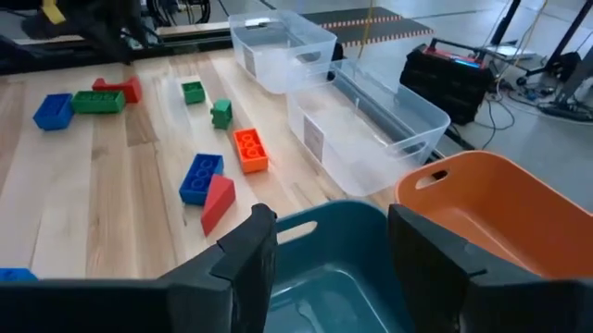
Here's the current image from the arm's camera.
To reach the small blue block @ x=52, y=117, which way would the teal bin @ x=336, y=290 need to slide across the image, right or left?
Left

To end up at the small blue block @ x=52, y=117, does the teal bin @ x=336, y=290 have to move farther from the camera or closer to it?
Farther

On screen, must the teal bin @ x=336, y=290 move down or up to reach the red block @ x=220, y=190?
Up

